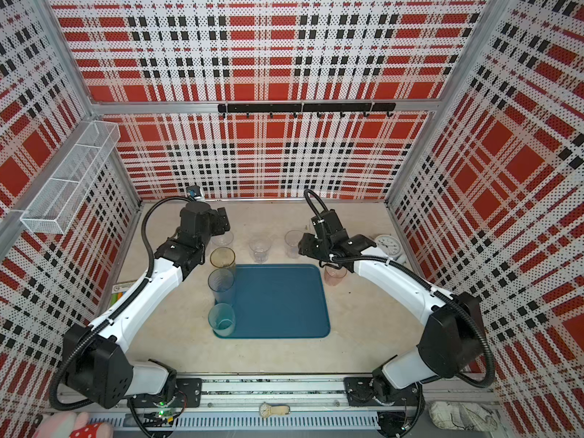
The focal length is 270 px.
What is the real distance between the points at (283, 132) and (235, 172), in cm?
27.6
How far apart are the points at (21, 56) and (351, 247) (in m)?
0.924
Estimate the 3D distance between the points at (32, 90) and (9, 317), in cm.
56.9
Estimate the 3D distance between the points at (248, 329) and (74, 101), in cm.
92.2
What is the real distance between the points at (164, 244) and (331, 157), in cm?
81.6
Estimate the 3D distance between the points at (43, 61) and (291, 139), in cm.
79.7
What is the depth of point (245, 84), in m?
0.872
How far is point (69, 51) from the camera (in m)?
0.786
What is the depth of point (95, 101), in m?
0.897
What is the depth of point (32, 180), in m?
0.691
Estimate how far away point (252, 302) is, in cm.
91.1
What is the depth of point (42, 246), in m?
0.720
